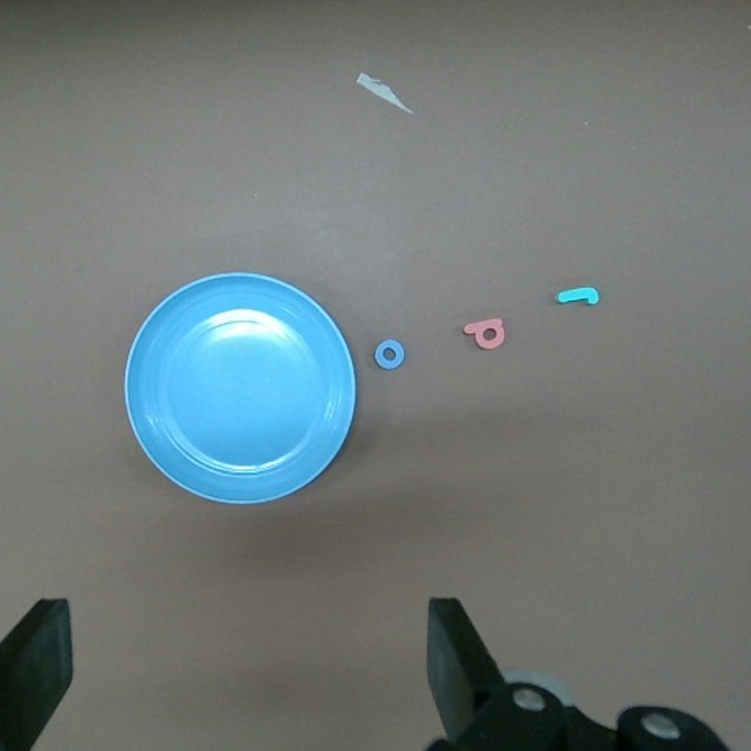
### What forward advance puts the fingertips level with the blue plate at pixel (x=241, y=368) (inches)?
It's 14.7 inches.

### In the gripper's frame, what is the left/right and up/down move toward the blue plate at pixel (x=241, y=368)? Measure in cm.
Go 3.2 centimeters to the left and 4.2 centimeters up.

